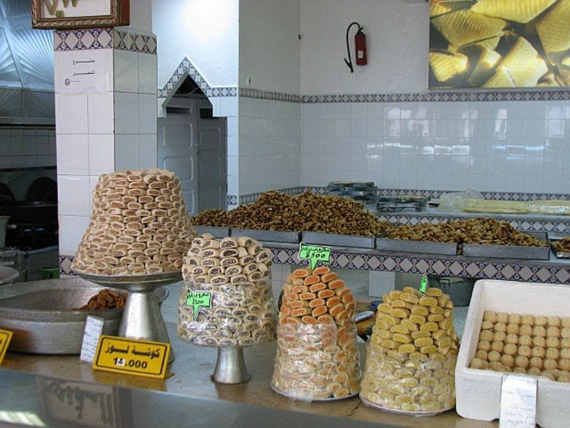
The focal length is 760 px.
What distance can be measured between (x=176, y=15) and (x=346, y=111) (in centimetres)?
270

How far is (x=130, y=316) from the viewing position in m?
3.17

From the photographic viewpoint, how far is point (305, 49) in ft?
35.8

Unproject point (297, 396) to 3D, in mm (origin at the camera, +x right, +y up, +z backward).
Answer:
(42, -642, -2668)

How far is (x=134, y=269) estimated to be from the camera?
10.2ft

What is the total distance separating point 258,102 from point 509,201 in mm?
3374

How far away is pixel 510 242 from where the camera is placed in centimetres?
598

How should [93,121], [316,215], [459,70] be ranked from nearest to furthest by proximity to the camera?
[93,121]
[316,215]
[459,70]

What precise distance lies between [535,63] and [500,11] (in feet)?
2.48

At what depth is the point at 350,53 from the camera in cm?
1056

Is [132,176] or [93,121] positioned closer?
[132,176]

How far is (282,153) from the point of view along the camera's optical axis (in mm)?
10500

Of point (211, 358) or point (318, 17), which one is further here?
point (318, 17)

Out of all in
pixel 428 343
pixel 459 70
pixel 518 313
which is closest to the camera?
pixel 428 343

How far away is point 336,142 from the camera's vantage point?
10789mm

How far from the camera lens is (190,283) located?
2.83m

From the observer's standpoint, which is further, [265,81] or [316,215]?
[265,81]

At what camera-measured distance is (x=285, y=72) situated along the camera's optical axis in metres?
10.5

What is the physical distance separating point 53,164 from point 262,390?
9.00 m

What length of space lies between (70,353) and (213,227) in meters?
3.60

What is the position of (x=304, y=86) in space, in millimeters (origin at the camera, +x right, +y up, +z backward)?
(277, 1838, -10969)

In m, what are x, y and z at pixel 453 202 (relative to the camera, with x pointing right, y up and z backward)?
(1.99, 0.13, -8.91)

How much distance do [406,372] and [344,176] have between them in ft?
27.2
